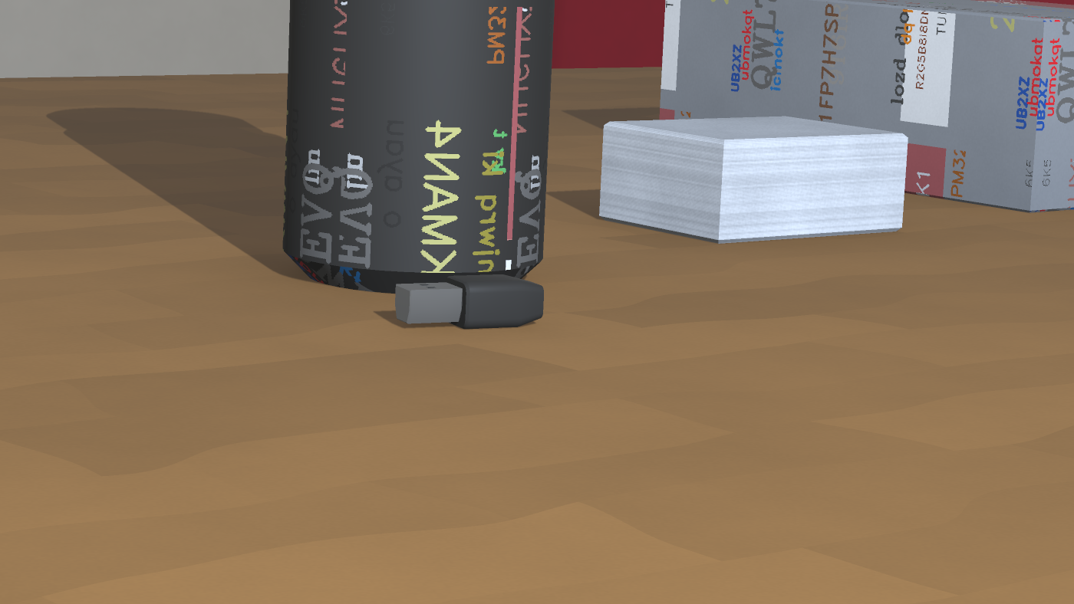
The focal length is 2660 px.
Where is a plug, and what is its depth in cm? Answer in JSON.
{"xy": [471, 301], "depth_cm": 55.5}
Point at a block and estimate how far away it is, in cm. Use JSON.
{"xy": [752, 178], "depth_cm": 70.8}
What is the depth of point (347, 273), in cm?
59.7
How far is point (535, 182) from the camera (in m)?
0.61
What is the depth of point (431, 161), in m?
0.59
